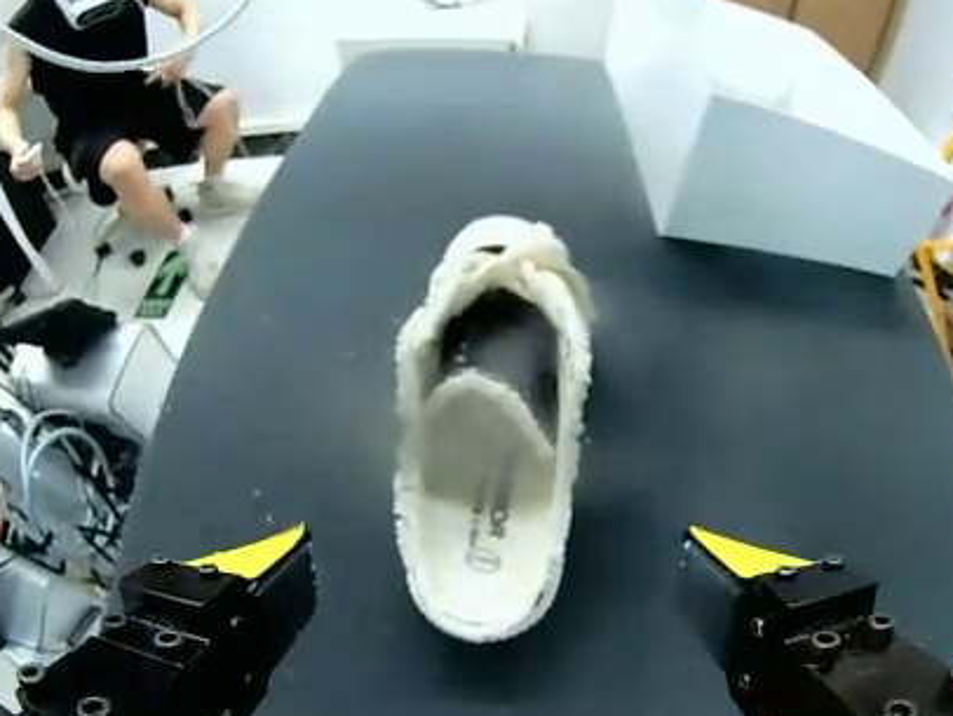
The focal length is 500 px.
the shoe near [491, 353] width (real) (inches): 3
